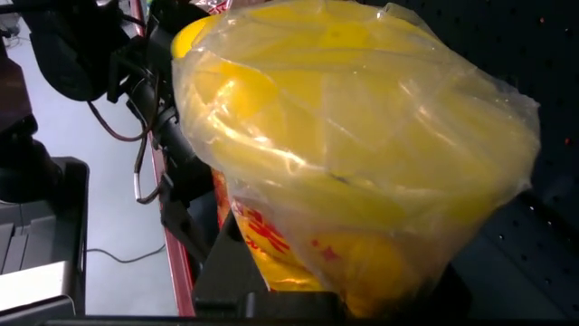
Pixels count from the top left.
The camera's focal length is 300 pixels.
The distance from the camera to the spot at (61,144) is 1.673 m.
The camera sees the spot at (477,281) at a depth of 0.302 m.
When the spot at (491,36) and the spot at (58,173) are compared by camera distance, the farther is the spot at (58,173).
